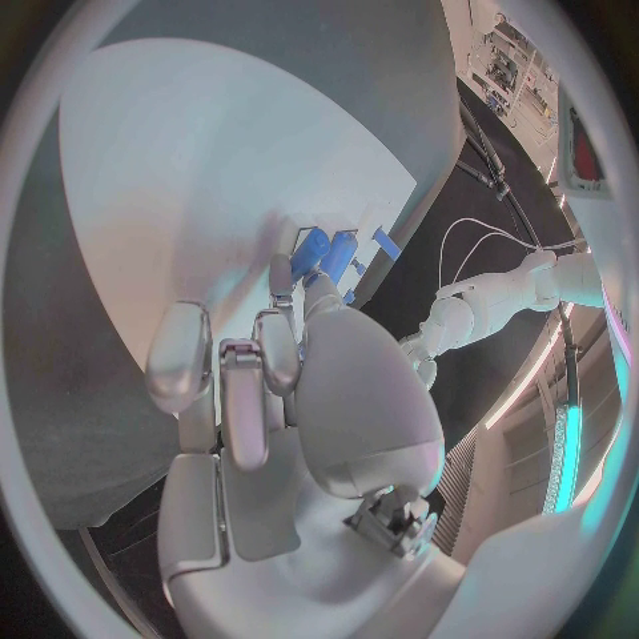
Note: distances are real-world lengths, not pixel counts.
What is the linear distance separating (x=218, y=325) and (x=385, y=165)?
19.6cm

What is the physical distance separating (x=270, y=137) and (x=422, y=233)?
2.349ft

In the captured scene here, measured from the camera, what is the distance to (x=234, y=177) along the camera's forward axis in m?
0.069

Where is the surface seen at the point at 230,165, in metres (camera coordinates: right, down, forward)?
(-0.036, -0.054, 0.064)

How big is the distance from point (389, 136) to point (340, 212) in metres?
0.078

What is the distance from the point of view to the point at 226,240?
0.088 meters

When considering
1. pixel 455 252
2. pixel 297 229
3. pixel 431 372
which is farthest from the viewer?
pixel 455 252

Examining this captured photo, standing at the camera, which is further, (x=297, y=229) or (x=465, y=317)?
(x=465, y=317)

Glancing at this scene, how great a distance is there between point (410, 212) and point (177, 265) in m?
0.449

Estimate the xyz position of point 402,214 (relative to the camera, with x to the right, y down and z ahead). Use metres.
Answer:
(0.182, -0.169, 0.314)

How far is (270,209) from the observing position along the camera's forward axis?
0.097m

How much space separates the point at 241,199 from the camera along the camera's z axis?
3.10 inches

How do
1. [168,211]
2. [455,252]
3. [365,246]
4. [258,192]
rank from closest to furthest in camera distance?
1. [168,211]
2. [258,192]
3. [365,246]
4. [455,252]

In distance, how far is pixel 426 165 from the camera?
0.232 m

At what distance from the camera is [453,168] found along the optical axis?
42.6 cm

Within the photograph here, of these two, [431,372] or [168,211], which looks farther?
[431,372]

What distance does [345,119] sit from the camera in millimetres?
85

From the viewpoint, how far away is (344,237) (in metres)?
0.137

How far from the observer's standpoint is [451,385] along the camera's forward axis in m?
0.815

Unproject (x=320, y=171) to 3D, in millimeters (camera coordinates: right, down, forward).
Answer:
(5, -77, 102)

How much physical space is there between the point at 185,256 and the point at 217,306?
0.045 meters

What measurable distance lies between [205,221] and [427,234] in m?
0.744

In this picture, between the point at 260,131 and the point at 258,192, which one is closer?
the point at 260,131
